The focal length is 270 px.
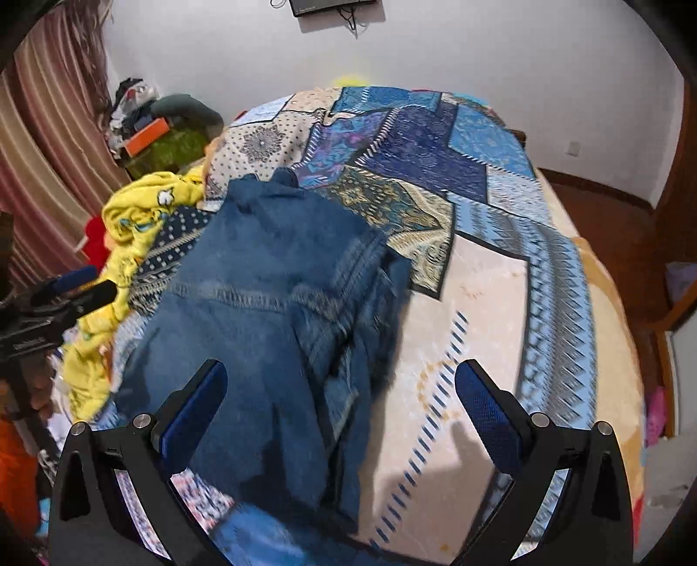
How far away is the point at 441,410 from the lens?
0.623 feet

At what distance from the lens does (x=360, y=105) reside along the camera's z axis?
533 mm

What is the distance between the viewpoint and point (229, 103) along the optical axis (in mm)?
1261

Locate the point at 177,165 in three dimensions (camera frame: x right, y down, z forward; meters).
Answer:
(-0.960, -0.731, 1.268)

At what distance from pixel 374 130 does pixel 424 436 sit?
46.5 centimetres

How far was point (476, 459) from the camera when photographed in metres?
0.155

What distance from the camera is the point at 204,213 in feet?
1.549

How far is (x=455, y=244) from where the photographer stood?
0.842 ft

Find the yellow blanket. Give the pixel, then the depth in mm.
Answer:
(139,217), 457 mm

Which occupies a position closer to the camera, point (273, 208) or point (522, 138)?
point (273, 208)

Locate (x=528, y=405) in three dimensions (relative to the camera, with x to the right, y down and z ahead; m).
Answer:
(0.156, 0.097, 0.166)

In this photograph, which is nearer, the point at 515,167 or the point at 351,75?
the point at 515,167

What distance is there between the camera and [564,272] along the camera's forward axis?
8.74 inches

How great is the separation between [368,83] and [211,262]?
1.342 meters

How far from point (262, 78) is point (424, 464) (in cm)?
168.7

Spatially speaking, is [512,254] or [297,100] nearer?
[512,254]

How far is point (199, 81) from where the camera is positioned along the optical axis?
112.2 cm

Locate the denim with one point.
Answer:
(261, 305)

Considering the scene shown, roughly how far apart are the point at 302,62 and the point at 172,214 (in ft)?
3.822
